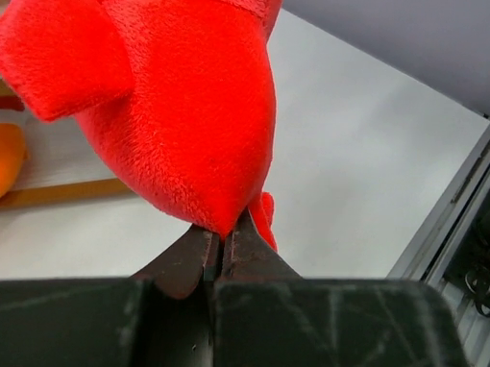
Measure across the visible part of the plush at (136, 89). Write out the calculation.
Physical size ≈ 7.0 cm
Edges: (13, 89), (274, 89)
Size in the image = 274 - 13 = 261 px
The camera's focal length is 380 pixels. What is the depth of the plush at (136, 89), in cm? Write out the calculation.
Depth = focal length · physical size / size in the image = 380 · 7.0 / 261 = 10.2 cm
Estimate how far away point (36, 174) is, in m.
0.49
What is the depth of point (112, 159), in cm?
11.2
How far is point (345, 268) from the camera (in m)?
0.45
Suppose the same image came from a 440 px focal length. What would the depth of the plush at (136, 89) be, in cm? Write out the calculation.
Depth = focal length · physical size / size in the image = 440 · 7.0 / 261 = 11.8 cm
